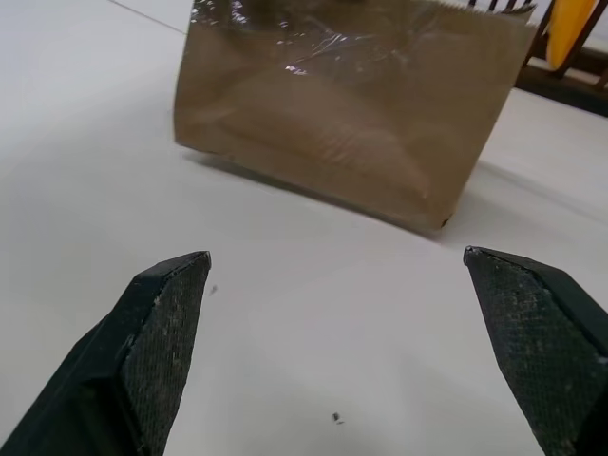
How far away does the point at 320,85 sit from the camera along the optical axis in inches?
9.02

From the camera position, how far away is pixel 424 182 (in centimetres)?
22.7

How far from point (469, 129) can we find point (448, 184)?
33mm

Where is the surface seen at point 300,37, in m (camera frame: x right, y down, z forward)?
(0.001, -0.116, 0.226)

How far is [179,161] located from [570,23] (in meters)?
0.366

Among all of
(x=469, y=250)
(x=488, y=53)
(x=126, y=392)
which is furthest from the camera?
(x=488, y=53)

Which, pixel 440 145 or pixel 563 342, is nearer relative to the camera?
pixel 563 342

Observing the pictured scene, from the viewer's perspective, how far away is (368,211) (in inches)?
10.28

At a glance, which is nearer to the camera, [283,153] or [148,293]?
[148,293]

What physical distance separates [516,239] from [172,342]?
0.246m

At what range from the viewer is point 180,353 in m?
0.081

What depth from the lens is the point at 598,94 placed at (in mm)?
374

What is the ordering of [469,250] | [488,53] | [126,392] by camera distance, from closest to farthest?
[126,392], [469,250], [488,53]

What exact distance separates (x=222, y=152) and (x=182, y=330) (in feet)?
0.635

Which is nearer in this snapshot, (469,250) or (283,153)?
(469,250)

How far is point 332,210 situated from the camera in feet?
0.852

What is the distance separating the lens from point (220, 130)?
252 millimetres

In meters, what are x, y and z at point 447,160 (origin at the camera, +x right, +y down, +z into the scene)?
(0.088, -0.040, 0.220)

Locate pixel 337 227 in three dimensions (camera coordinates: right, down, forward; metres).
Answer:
(0.026, 0.000, 0.250)

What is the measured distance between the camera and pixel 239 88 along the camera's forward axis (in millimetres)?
241

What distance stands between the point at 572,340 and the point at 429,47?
18.7cm

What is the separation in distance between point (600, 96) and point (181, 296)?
0.462m

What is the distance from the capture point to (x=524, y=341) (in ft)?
0.252
